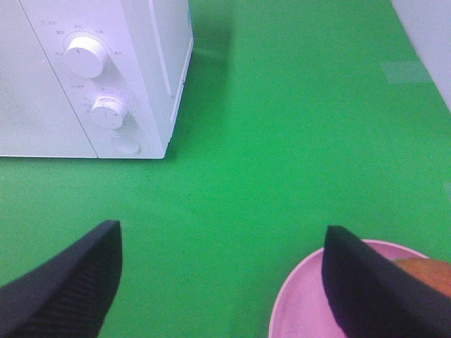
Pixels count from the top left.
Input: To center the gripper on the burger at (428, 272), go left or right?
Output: In the photo, the burger at (428, 272) is found to the right of the gripper.
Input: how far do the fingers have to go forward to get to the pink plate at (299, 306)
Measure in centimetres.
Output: The forward offset of the pink plate at (299, 306) from the gripper's fingertips along the gripper's axis is 17.4 cm.
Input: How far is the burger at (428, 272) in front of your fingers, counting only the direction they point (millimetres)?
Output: Projected onto the approach axis, the distance from the fingertips to the burger at (428, 272) comes to 123 mm.
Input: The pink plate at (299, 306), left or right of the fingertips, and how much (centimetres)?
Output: The sideways correction needed to align the end effector with the pink plate at (299, 306) is 7.7 cm to the right.
